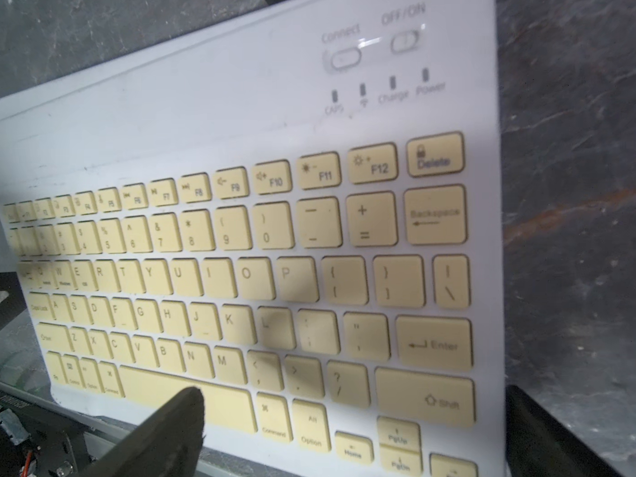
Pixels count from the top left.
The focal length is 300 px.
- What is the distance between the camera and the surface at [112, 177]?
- It's about 13.8 centimetres away.
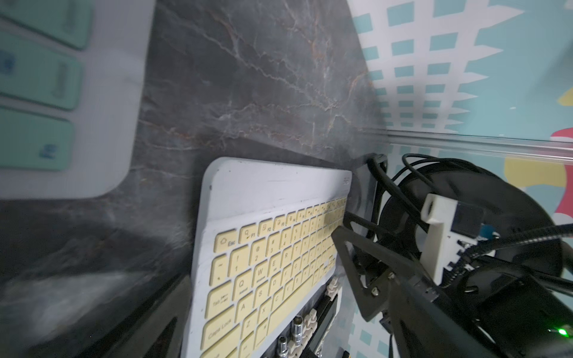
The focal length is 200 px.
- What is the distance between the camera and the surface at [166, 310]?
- It's about 8.0 centimetres away.
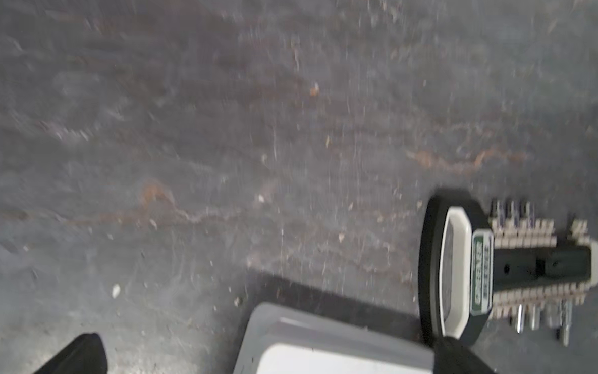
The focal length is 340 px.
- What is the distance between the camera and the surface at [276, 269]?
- It's about 16.5 centimetres away.
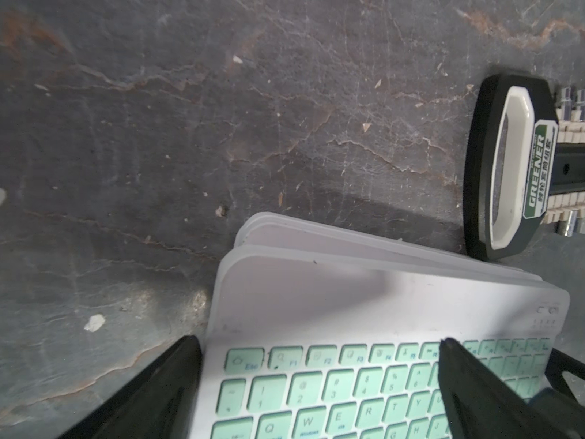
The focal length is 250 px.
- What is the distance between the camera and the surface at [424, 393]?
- It's about 12.1 centimetres away.
